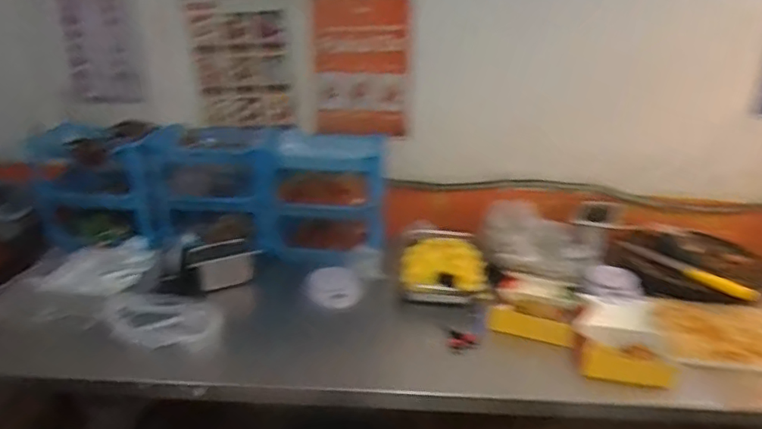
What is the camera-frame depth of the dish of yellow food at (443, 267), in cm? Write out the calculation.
Edges: (398, 266), (486, 266)
Real size across the view ≈ 23.2 cm
Size in pixels = 486 - 398 = 88 px
Focal length ≈ 570 px
Depth = focal length × real size / size in pixels = 570 × 23.2 / 88 = 150.3 cm
